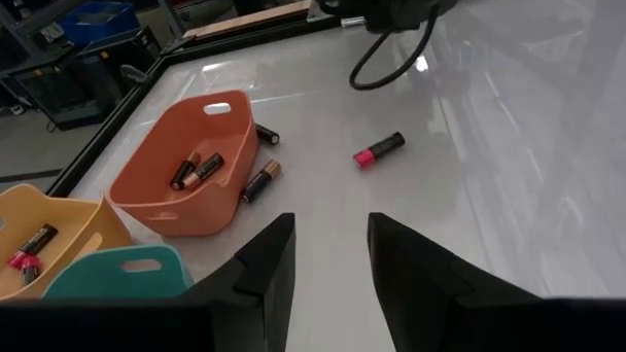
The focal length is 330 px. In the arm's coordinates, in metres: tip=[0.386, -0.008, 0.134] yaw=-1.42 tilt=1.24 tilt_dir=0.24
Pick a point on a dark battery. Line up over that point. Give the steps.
Dark battery: pixel (206, 170)
Spot straight below the gripper: below the picture
Error right in the picture ≈ -0.140 m
Error up in the picture ≈ 0.200 m
Picture right, in the arm's axes = (cos(yaw), sin(yaw)) = (cos(-1.42), sin(-1.42)) = (0.150, -0.989)
Picture up, in the arm's axes = (-sin(yaw), cos(yaw)) = (0.989, 0.150)
Move = error right × picture right + error up × picture up = -0.140 × (0.150, -0.989) + 0.200 × (0.989, 0.150) = (0.177, 0.168) m
Target = tip + move = (0.386, -0.008) + (0.177, 0.168) = (0.563, 0.160) m
Distance to move = √(0.177² + 0.168²) = 0.244 m
Lined up before moving (within 0.02 m)? 0.244 ≥ 0.02, so no
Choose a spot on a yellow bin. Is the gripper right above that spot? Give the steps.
Yellow bin: pixel (68, 214)
Spot straight below the gripper: below the picture
Error right in the picture ≈ -0.291 m
Error up in the picture ≈ 0.168 m
Picture right, in the arm's axes = (cos(yaw), sin(yaw)) = (cos(-1.42), sin(-1.42)) = (0.150, -0.989)
Picture up, in the arm's axes = (-sin(yaw), cos(yaw)) = (0.989, 0.150)
Move = error right × picture right + error up × picture up = -0.291 × (0.150, -0.989) + 0.168 × (0.989, 0.150) = (0.123, 0.313) m
Target = tip + move = (0.386, -0.008) + (0.123, 0.313) = (0.509, 0.305) m
Distance to move = √(0.123² + 0.313²) = 0.336 m
Lined up (within 0.02 m)? 0.336 ≥ 0.02, so no
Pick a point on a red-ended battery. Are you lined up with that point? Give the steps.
Red-ended battery: pixel (386, 145)
Spot straight below the gripper: below the picture
Error right in the picture ≈ 0.045 m
Error up in the picture ≈ 0.180 m
Picture right, in the arm's axes = (cos(yaw), sin(yaw)) = (cos(-1.42), sin(-1.42)) = (0.150, -0.989)
Picture up, in the arm's axes = (-sin(yaw), cos(yaw)) = (0.989, 0.150)
Move = error right × picture right + error up × picture up = 0.045 × (0.150, -0.989) + 0.180 × (0.989, 0.150) = (0.185, -0.018) m
Target = tip + move = (0.386, -0.008) + (0.185, -0.018) = (0.571, -0.026) m
Distance to move = √(0.185² + (-0.018)²) = 0.186 m
Lined up (within 0.02 m)? 0.186 ≥ 0.02, so no
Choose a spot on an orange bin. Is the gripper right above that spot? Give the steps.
Orange bin: pixel (178, 213)
Spot straight below the gripper: below the picture
Error right in the picture ≈ -0.135 m
Error up in the picture ≈ 0.116 m
Picture right, in the arm's axes = (cos(yaw), sin(yaw)) = (cos(-1.42), sin(-1.42)) = (0.150, -0.989)
Picture up, in the arm's axes = (-sin(yaw), cos(yaw)) = (0.989, 0.150)
Move = error right × picture right + error up × picture up = -0.135 × (0.150, -0.989) + 0.116 × (0.989, 0.150) = (0.094, 0.151) m
Target = tip + move = (0.386, -0.008) + (0.094, 0.151) = (0.480, 0.143) m
Distance to move = √(0.094² + 0.151²) = 0.178 m
Lined up (within 0.02 m)? 0.178 ≥ 0.02, so no
